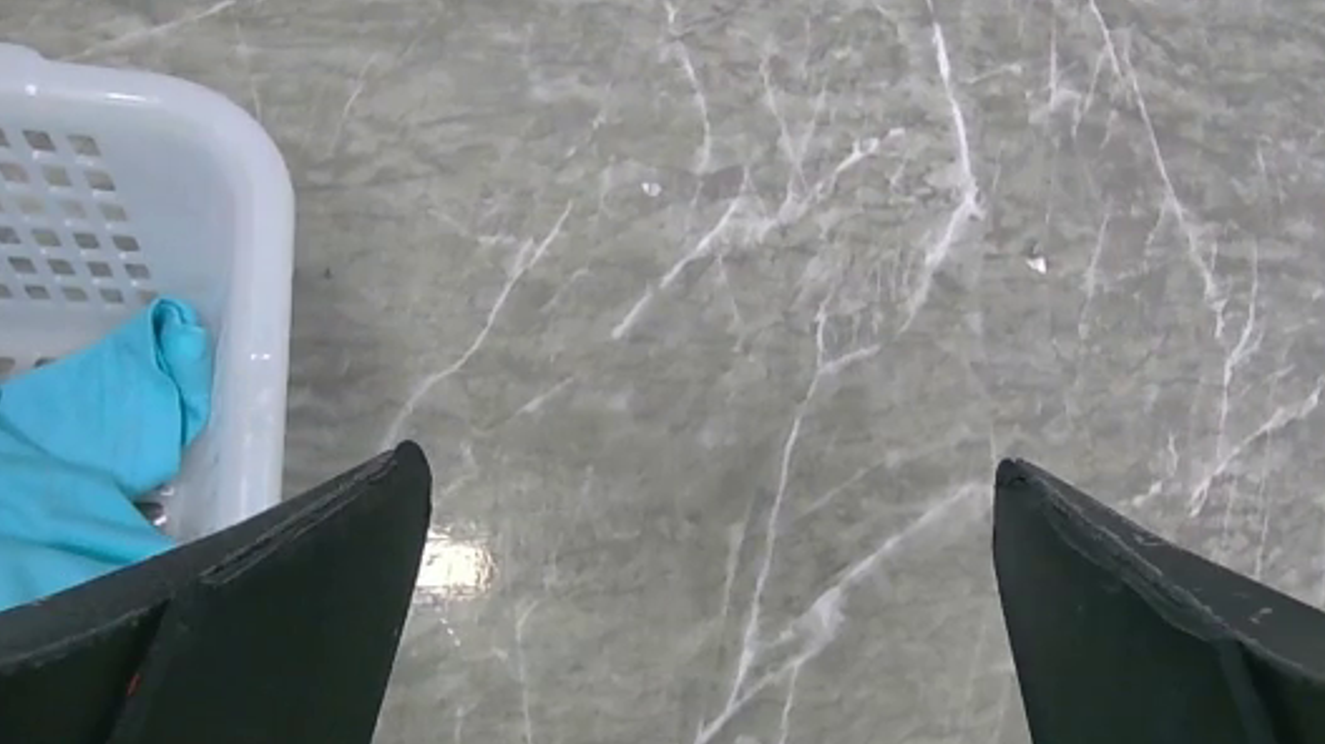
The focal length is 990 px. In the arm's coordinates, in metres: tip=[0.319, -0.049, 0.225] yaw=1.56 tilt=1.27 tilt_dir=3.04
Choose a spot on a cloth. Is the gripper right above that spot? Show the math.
Cloth: at (54, 453)
Spot straight below the gripper: (556, 626)
Offset right in the image ≈ -0.157 m
Offset up in the image ≈ 0.041 m
Image right, in the arm's axes = (cos(yaw), sin(yaw)) = (cos(1.56), sin(1.56)) = (0.011, 1.000)
Image up, in the arm's axes = (-sin(yaw), cos(yaw)) = (-1.000, 0.011)
Move = offset right * image right + offset up * image up = -0.157 * (0.011, 1.000) + 0.041 * (-1.000, 0.011) = (-0.043, -0.157) m
Goal = tip + move = (0.319, -0.049) + (-0.043, -0.157) = (0.276, -0.206) m
Distance to move = sqrt((-0.043)^2 + (-0.157)^2) = 0.163 m
Lined up (within 0.02 m)? 0.163 >= 0.02, so no
